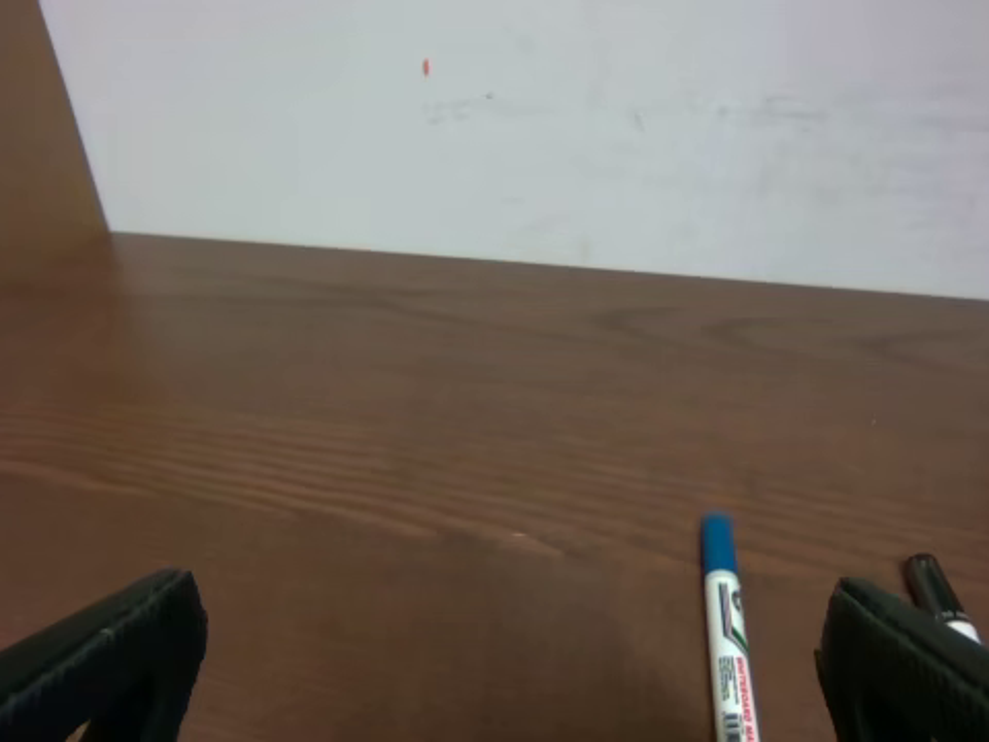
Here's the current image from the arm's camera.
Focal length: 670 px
is the gripper right of the black marker at pixel [926, 580]
Write 1 for yes and 0 for no. -> 0
Left or right of the gripper: the blue marker at pixel [730, 648]? -> Right, I think.
How far does the hand need to go straight ahead to be even with the black marker at pixel [926, 580]? Give it in millimetres. -> Close to 157 millimeters.
In its own camera frame, must the tool tip rise or drop to point straight at the blue marker at pixel [730, 648]? -> Down from the camera's view.
What's the z-distance of the blue marker at pixel [730, 648] from the camera? Give it in millimetres. -> 262 millimeters or so.
